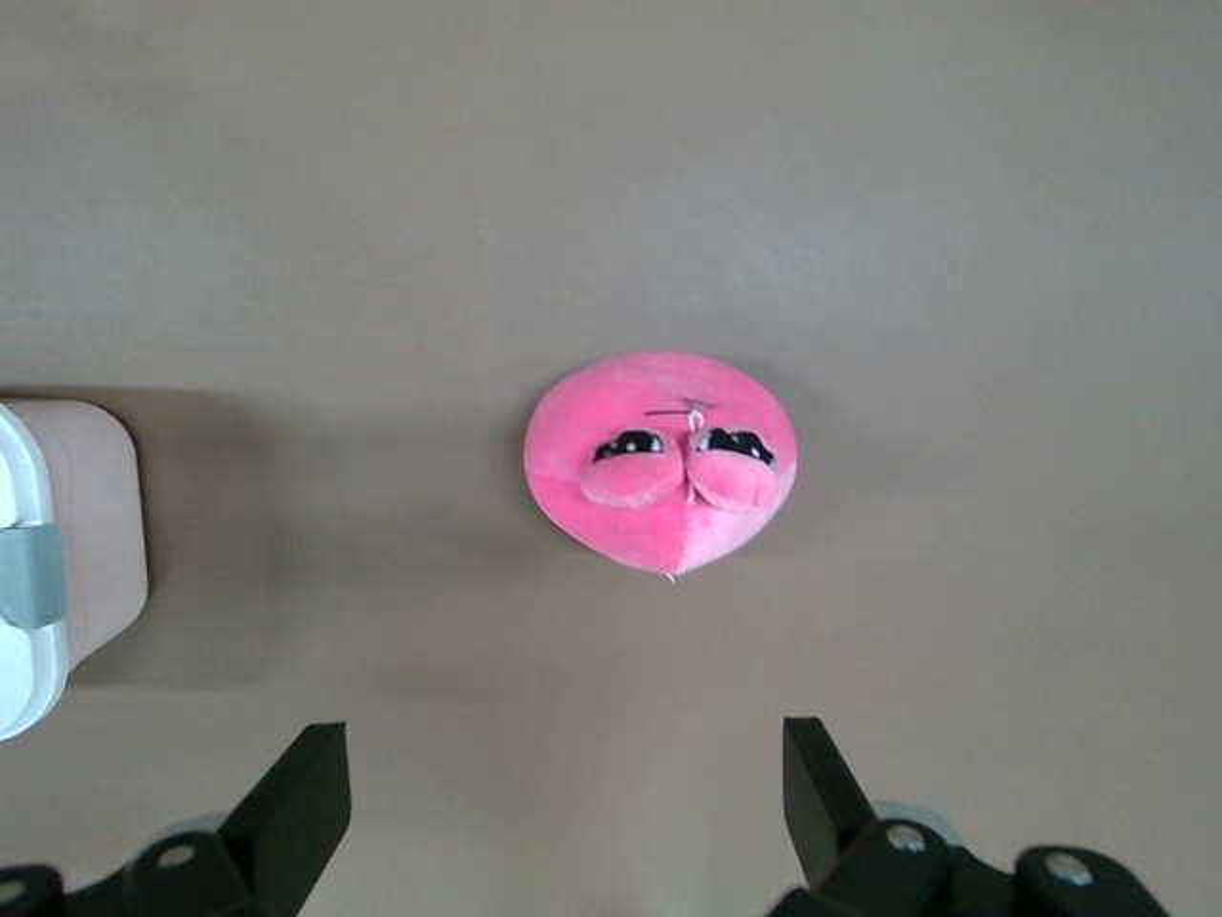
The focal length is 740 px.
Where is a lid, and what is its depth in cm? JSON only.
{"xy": [31, 554], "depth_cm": 45.6}
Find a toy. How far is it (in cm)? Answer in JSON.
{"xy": [659, 453], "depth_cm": 41.4}
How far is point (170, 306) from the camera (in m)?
0.582
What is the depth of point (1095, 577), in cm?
60.6
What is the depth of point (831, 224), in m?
0.563
